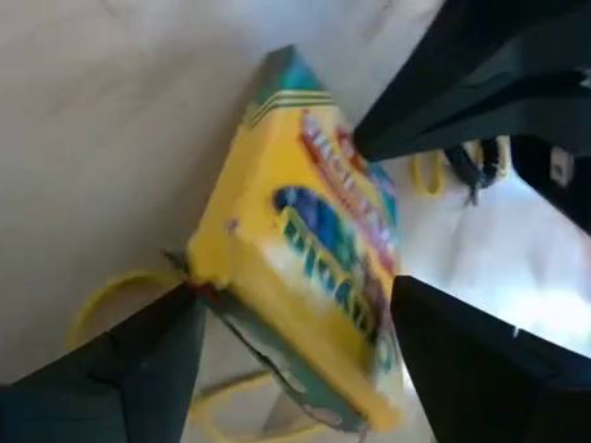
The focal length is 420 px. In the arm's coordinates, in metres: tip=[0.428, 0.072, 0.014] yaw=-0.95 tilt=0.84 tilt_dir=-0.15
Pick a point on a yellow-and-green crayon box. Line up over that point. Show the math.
Yellow-and-green crayon box: at (292, 250)
Where the gripper would land: (310, 301)
Gap right in the picture ≈ -0.014 m
Gap up in the picture ≈ 0.011 m
Picture right, in the arm's axes = (cos(yaw), sin(yaw)) = (cos(-0.95), sin(-0.95)) = (0.582, -0.813)
Picture up, in the arm's axes = (-sin(yaw), cos(yaw)) = (0.813, 0.582)
Move = gap right × picture right + gap up × picture up = -0.014 × (0.582, -0.813) + 0.011 × (0.813, 0.582) = (0.001, 0.018) m
Target = tip + move = (0.428, 0.072) + (0.001, 0.018) = (0.429, 0.090) m
Length of the move = √(0.001² + 0.018²) = 0.018 m
Lined up before the move (within 0.02 m)? 0.018 < 0.02, so yes
